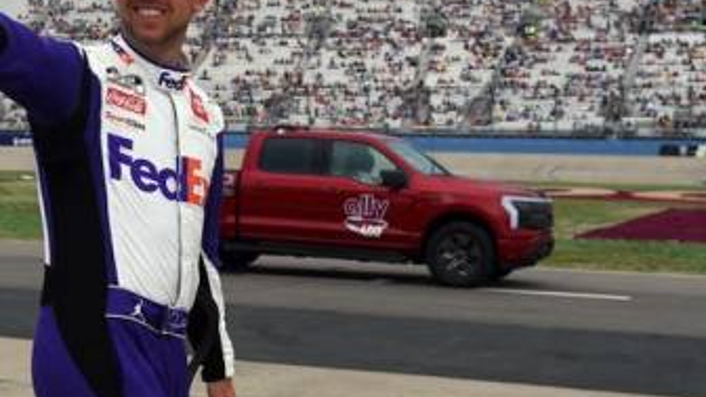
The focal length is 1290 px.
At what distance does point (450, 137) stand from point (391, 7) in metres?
16.4

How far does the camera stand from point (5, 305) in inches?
468

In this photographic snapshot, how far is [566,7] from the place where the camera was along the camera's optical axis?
58.3 metres

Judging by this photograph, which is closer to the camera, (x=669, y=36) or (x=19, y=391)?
(x=19, y=391)

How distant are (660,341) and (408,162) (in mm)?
5169

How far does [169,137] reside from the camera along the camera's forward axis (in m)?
2.84

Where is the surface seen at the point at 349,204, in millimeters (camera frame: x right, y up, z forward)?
(-42, -77, 15136)

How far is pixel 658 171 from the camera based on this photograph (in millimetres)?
39185

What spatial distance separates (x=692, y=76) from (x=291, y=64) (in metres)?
16.9

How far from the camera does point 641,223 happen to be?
2347 cm

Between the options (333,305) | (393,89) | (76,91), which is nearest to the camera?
(76,91)

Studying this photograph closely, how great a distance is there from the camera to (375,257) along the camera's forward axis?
15.1 m

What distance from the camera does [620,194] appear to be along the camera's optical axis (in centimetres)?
3249

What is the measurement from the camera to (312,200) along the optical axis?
1526 centimetres

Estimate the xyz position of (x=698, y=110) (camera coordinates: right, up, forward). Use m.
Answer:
(12.46, 3.13, 48.38)

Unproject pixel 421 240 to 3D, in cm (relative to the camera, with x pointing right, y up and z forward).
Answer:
(77, -49, 1492)

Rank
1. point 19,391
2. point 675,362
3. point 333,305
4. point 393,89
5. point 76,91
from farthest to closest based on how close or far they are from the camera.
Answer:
point 393,89 → point 333,305 → point 675,362 → point 19,391 → point 76,91

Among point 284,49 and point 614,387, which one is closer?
point 614,387

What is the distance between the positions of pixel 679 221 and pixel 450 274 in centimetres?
1072

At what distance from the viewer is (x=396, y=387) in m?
8.49

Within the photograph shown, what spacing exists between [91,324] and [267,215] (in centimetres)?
1268

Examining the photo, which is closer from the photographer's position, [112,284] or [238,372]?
[112,284]

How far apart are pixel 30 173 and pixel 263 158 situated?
994 inches
